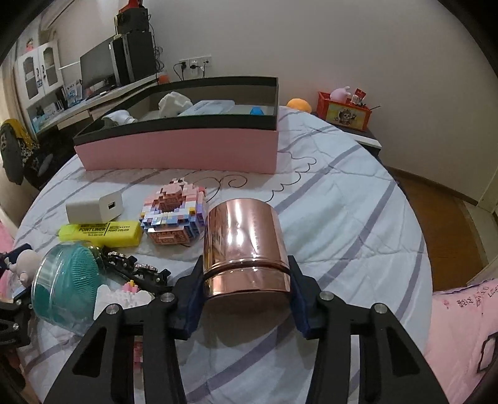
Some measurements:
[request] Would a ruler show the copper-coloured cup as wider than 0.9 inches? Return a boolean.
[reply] true
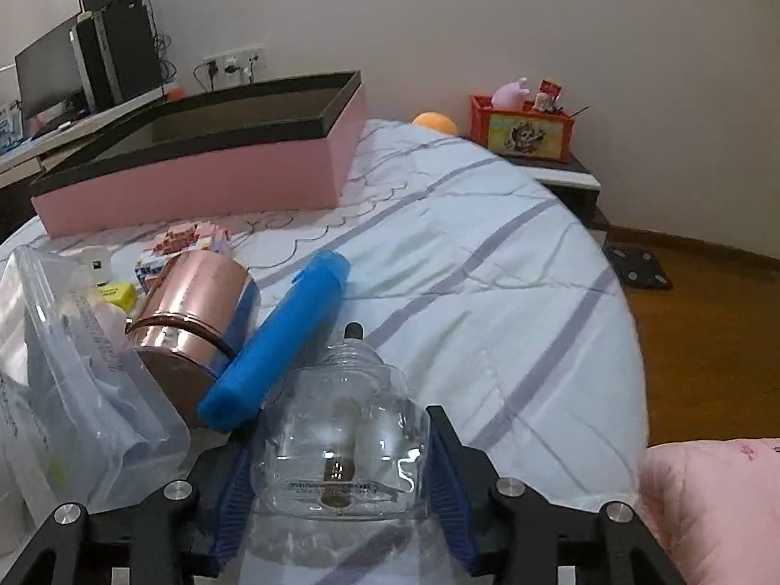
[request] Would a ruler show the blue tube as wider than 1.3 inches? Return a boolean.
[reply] false
